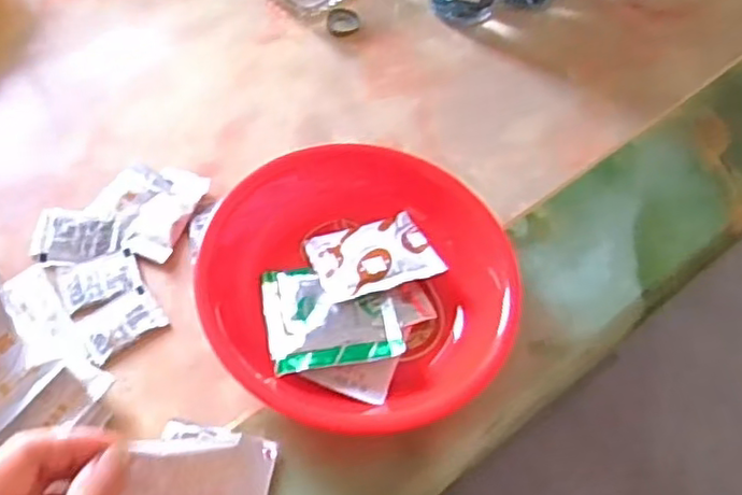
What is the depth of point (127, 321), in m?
0.440
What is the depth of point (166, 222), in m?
0.475
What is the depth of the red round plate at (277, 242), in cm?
43.5
